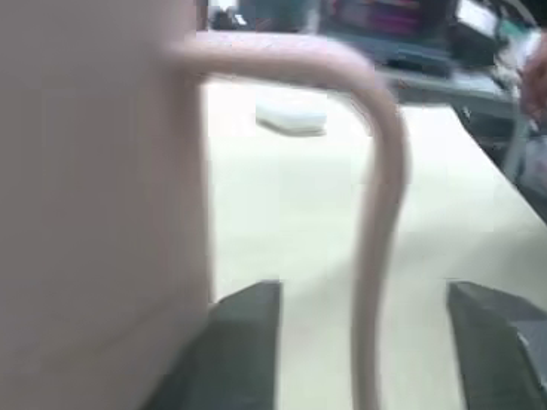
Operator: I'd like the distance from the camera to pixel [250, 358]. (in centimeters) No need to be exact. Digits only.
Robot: 7
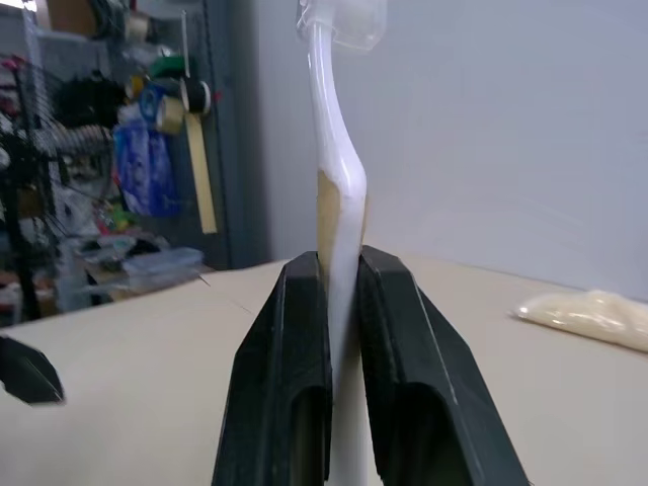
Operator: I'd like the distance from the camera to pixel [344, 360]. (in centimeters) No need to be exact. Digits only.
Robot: 8
